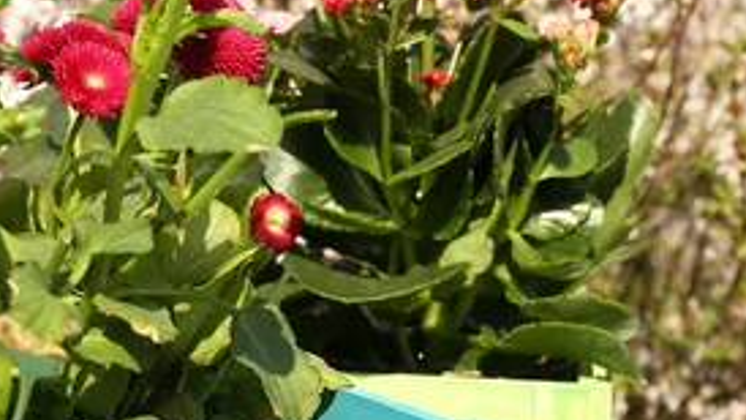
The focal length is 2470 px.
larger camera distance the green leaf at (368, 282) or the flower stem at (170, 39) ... the green leaf
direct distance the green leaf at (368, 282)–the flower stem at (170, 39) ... 9.5 in
